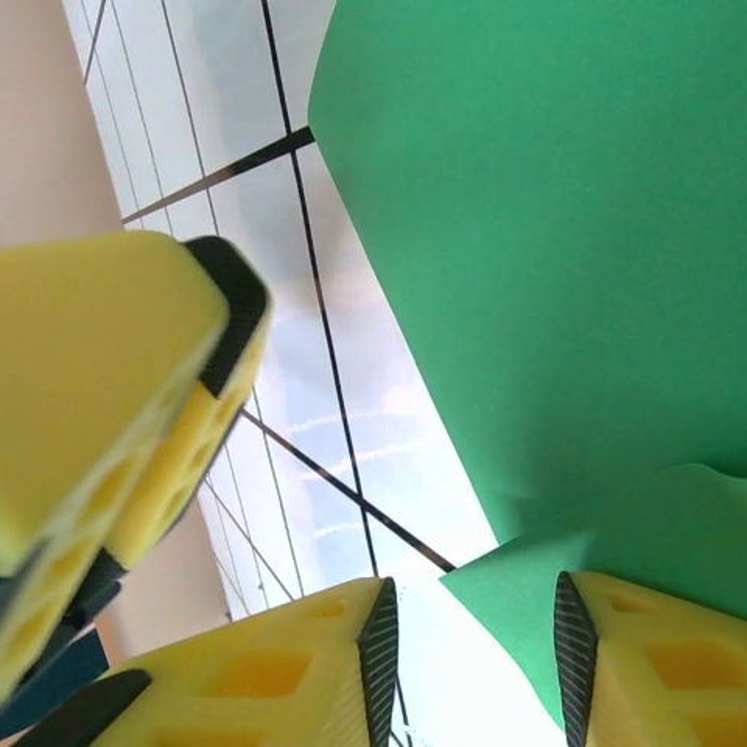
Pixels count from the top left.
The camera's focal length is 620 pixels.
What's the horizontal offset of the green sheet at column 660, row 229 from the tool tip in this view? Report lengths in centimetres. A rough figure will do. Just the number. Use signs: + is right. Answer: 2
